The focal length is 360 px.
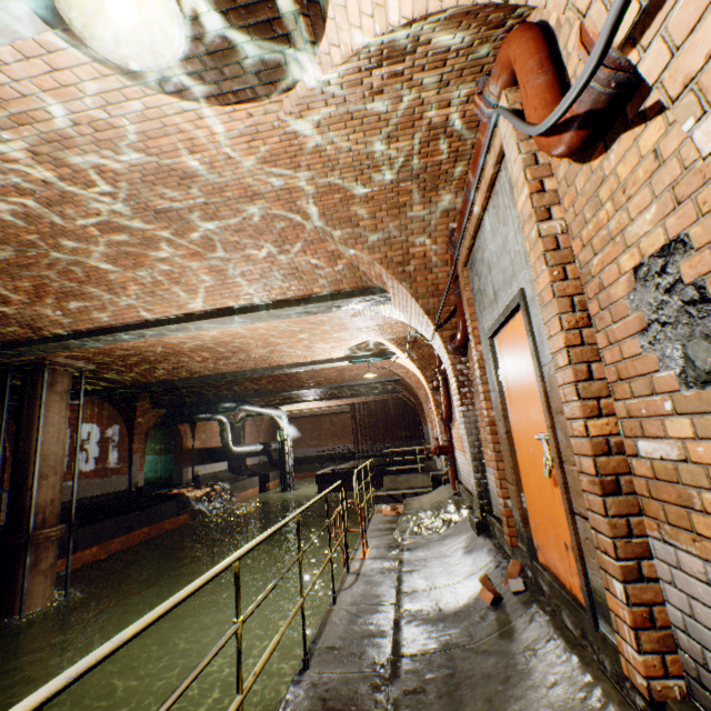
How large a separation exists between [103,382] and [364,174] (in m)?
11.8

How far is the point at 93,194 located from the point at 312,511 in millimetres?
32349

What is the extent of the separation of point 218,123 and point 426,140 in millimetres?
1958

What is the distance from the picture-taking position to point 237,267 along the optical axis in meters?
5.44

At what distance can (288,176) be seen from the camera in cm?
385

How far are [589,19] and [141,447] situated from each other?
67.4 feet

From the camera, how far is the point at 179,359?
10.5m

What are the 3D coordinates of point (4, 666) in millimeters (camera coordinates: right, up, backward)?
(-7660, -6786, -7770)

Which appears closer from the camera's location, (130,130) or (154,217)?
(130,130)

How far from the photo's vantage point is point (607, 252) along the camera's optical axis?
1.73 m

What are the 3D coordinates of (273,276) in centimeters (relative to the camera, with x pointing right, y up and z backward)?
(-131, 127, -569)

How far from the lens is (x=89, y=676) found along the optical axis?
11078mm

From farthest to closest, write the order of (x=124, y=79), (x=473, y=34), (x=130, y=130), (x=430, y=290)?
(x=430, y=290) → (x=130, y=130) → (x=124, y=79) → (x=473, y=34)

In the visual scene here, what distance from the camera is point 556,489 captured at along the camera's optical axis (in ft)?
8.48

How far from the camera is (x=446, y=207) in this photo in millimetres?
4531

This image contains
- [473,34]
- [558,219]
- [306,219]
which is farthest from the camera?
[306,219]

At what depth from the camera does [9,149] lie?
3.04 metres

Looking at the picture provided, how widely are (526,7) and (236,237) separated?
3.83m

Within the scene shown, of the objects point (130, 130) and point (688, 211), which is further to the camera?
point (130, 130)

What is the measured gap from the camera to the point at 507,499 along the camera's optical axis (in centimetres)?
382

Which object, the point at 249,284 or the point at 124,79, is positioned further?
the point at 249,284

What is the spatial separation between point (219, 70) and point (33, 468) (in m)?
10.5

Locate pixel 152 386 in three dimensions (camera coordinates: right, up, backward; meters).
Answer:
(-6.77, -1.02, -11.88)
